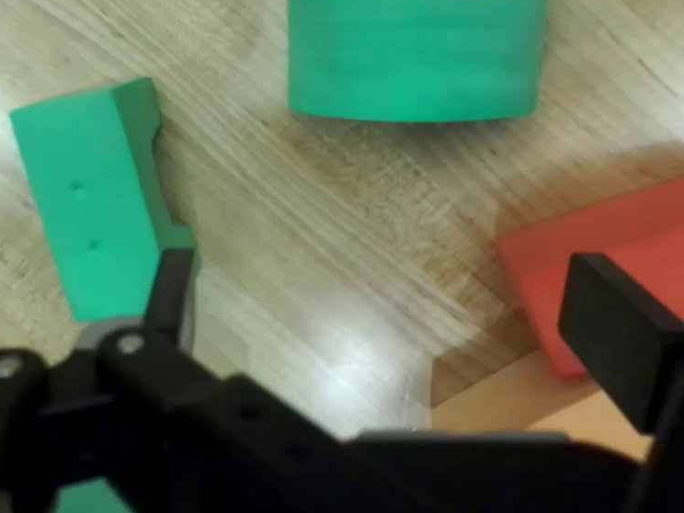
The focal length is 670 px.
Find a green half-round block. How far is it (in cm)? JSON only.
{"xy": [404, 52], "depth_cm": 18.6}
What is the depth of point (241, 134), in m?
0.24
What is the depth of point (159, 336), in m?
0.12
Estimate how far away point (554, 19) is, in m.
0.21
